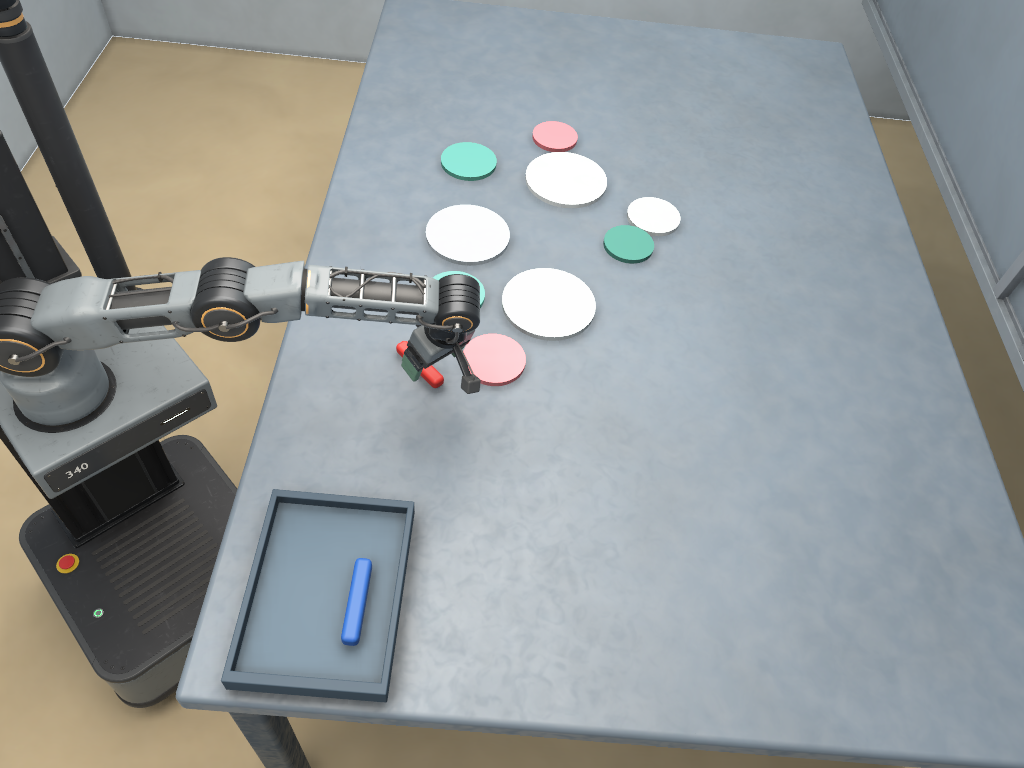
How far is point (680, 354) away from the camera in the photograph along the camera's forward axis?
159.6 centimetres

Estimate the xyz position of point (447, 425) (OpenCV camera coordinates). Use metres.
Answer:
(-0.115, 0.074, 1.448)

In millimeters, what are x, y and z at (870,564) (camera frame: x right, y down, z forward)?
(595, 300, 1348)

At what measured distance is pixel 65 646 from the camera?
1985 millimetres

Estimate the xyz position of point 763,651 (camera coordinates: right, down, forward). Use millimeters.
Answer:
(384, 409, 1242)

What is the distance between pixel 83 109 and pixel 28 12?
0.393 m

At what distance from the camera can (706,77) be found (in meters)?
2.216

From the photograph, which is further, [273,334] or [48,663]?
[273,334]

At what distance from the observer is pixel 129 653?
1.743 meters

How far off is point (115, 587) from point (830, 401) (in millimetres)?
1583

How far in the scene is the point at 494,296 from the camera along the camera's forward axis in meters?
1.650

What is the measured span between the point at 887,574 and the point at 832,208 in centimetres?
93.7

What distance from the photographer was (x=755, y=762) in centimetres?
195.3

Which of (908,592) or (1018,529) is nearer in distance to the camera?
(908,592)

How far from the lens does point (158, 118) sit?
10.717 feet

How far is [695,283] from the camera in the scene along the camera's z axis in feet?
5.647

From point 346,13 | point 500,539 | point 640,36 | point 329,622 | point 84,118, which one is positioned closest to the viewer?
point 329,622

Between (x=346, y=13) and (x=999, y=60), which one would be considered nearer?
(x=999, y=60)

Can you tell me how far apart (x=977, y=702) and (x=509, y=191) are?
1.320 metres

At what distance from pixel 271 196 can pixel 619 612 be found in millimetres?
2327

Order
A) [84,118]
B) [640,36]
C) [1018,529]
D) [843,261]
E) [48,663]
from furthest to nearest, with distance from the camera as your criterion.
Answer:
[84,118] → [640,36] → [48,663] → [843,261] → [1018,529]

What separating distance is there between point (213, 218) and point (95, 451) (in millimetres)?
1818

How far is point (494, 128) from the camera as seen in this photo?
199.5 centimetres
